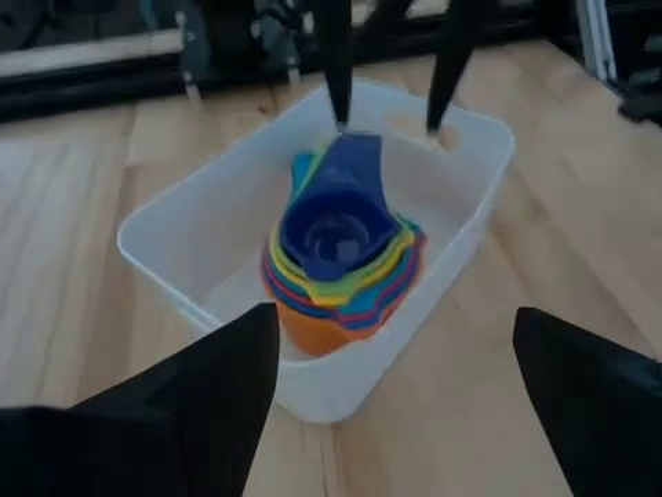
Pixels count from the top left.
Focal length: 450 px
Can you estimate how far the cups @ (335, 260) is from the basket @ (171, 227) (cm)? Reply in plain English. The Euclidean distance from the basket @ (171, 227) to the cups @ (335, 260) measures 10.0 cm.
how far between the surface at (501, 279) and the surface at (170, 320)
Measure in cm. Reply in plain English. The surface at (501, 279) and the surface at (170, 320) sit about 21.5 cm from each other.
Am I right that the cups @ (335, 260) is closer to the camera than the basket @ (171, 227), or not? Yes.
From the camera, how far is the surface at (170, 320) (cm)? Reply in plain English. The depth at the surface at (170, 320) is 29.1 cm.
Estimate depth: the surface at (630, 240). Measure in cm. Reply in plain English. The distance from the camera to the surface at (630, 240) comes out to 29.5 cm.
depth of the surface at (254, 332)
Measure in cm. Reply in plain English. The surface at (254, 332) has a depth from the camera of 8.8 cm.
